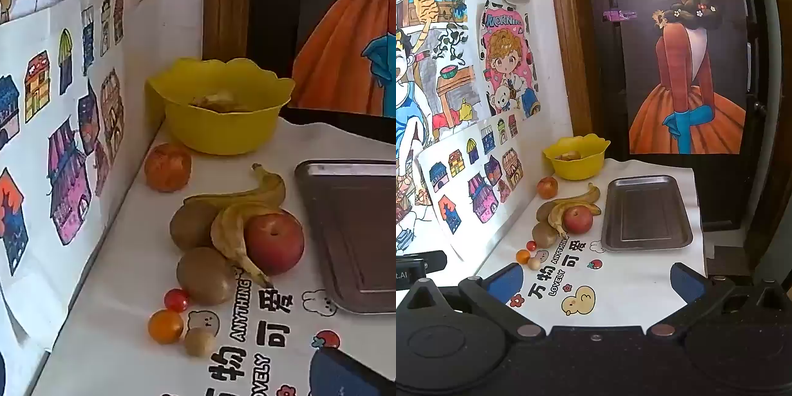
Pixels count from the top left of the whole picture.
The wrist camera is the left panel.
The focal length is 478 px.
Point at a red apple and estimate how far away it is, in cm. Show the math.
Location: (274, 241)
Endpoints: (267, 212), (283, 273)
Size in the image = √((283 − 267)² + (273 − 212)²) = 63 px
Actual size ≈ 6.7 cm
Depth = focal length × actual size / size in the image = 478 × 6.7 / 63 = 50.8 cm
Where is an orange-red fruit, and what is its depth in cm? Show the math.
Location: (168, 167)
Endpoints: (167, 143), (167, 193)
Size in the image = 193 − 143 = 50 px
Actual size ≈ 6.6 cm
Depth = focal length × actual size / size in the image = 478 × 6.6 / 50 = 63.1 cm
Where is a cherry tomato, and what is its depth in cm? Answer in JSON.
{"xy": [175, 300], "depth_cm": 46.8}
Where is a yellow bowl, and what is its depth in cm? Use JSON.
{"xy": [223, 107], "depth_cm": 64.5}
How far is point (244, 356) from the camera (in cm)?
43.5
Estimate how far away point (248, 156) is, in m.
0.710
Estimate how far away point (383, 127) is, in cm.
105.3
